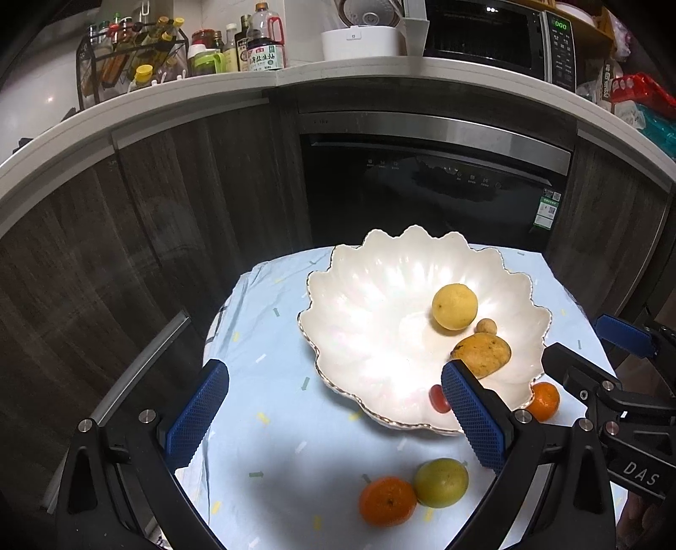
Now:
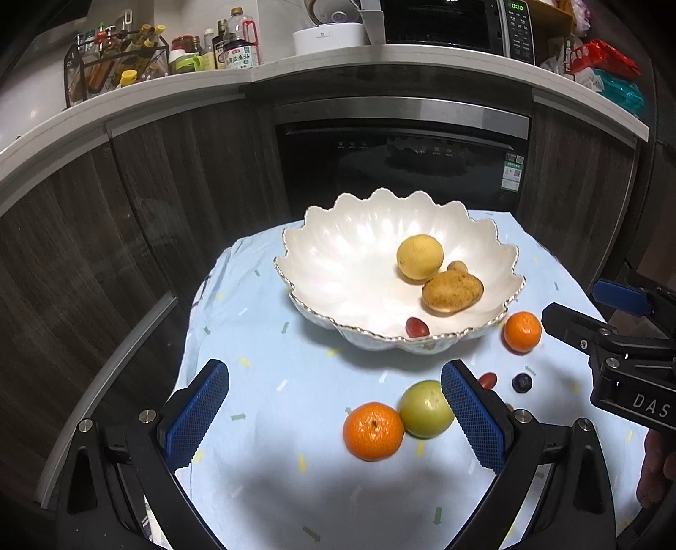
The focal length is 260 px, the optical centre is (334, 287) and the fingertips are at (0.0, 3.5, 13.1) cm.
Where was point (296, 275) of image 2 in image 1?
[319, 330]
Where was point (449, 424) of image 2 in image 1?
[459, 497]
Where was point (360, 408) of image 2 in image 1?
[378, 484]
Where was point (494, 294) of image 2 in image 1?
[521, 362]
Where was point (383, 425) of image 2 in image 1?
[399, 502]
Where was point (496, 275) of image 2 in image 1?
[526, 339]
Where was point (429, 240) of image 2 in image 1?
[462, 290]
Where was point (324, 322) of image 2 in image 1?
[345, 395]
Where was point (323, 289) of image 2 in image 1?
[347, 344]
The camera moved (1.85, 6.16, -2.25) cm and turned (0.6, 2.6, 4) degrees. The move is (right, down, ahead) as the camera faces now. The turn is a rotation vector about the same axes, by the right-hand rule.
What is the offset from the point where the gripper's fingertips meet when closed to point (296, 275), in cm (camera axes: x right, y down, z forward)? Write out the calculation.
Match in image 1: (319, 330)
Lens distortion: small
With the camera's turn undone = (319, 330) rotated by (-0.6, -2.6, -4) degrees = (310, 334)
Parallax in y = 334 - 275 = 59 px
Pixels from centre = 334 - 287 = 47 px
Depth = (focal length · move down - pixels from centre · move ahead) / parallax = (260 · 6.16 - 47 · (-2.25)) / 59 = (1601.6 - (-105.75)) / 59 = 1707.35 / 59 = 28.9 cm
Right of the camera = (x - centre x) · depth / focal length = (296 - 334) · 28.9 / 260 = -4.2 cm
Down from the camera = (y - centre y) · depth / focal length = (275 - 287) · 28.9 / 260 = -1.3 cm
From the fingertips = (right, down, depth) - fingertips = (-4.2, -1.3, 28.9) - (0.0, 3.5, 13.1) = (-4.2, -4.8, 15.8) cm
Would closing now pinch that exact spot? no
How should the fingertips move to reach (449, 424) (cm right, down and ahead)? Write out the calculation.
Match in image 1: (459, 497)
Lens distortion: too large to triangulate
Estimated depth ≈ 16.8 cm
Right of the camera ≈ 8.9 cm
Down from the camera ≈ 10.6 cm
From the fingertips = (right, down, depth) - fingertips = (8.9, 10.6, 16.8) - (0.0, 3.5, 13.1) = (8.9, 7.1, 3.7) cm
Would closing now pinch that exact spot? no
